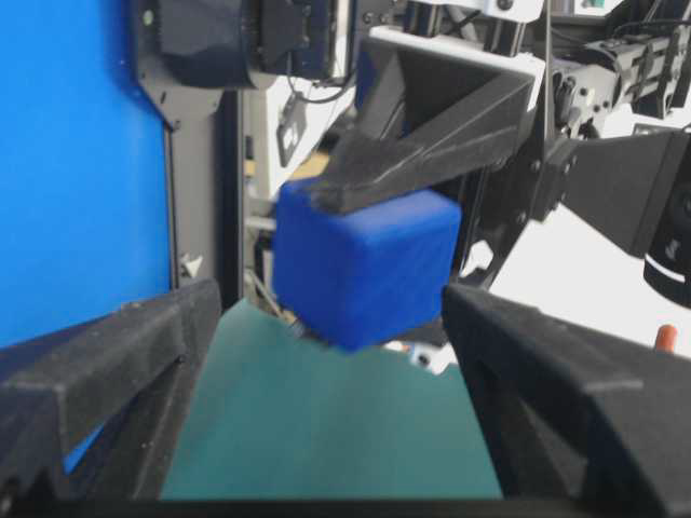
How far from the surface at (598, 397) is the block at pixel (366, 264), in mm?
97 mm

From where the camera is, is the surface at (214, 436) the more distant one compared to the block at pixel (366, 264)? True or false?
true

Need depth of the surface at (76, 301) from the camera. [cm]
54.2 cm

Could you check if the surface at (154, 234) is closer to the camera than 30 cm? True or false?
false

